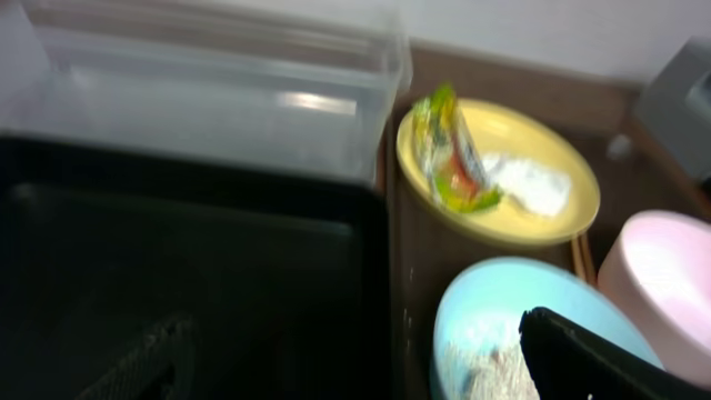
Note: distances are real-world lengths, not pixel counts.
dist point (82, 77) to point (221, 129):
6.1 inches
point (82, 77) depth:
13.4 inches
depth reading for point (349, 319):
8.7 inches
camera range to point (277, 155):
11.7 inches
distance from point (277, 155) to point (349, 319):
5.8 inches
